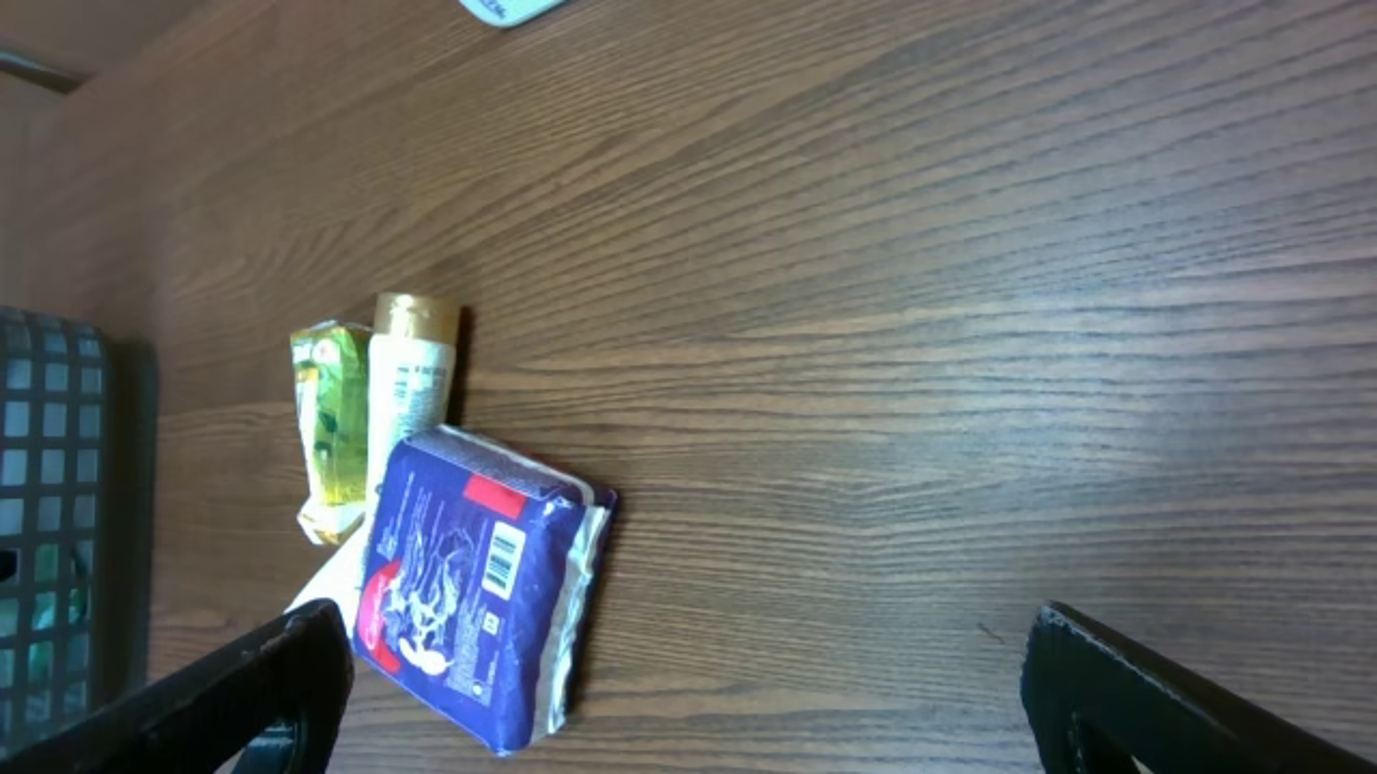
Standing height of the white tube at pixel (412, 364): 0.047 m
